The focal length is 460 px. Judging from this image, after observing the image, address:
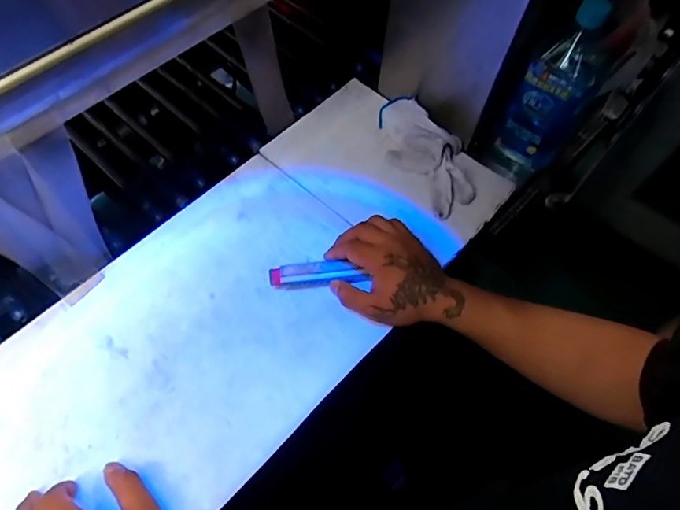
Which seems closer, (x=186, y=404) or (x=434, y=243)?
(x=186, y=404)

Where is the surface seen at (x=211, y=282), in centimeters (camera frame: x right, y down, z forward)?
(-15.2, 3.2, 54.3)

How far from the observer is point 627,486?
26.7 centimetres

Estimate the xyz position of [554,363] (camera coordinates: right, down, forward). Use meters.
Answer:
(0.220, 0.111, 0.473)

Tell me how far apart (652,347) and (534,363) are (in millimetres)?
107

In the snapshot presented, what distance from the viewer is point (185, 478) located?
44.5cm

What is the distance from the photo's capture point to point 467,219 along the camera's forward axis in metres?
0.590

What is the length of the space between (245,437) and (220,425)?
28 mm

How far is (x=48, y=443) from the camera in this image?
1.497 ft

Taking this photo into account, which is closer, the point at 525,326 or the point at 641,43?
the point at 525,326

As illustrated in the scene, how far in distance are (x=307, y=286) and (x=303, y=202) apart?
12.7 cm

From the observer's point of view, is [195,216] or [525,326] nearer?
[525,326]

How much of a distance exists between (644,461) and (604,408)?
21.1cm

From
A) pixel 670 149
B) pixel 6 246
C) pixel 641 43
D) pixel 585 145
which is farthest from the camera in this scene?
pixel 585 145

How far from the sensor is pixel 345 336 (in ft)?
1.716

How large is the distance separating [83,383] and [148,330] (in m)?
0.081

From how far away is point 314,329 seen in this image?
521 millimetres

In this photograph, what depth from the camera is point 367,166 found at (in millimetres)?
640

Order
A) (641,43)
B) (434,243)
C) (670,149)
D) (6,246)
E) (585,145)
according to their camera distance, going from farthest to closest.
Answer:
(585,145) → (670,149) → (641,43) → (434,243) → (6,246)

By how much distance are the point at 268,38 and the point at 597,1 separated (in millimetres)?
349

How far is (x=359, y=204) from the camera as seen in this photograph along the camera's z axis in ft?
1.976

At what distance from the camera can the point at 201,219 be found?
22.85 inches

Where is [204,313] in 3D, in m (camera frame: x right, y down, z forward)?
(-0.155, 0.067, 0.524)
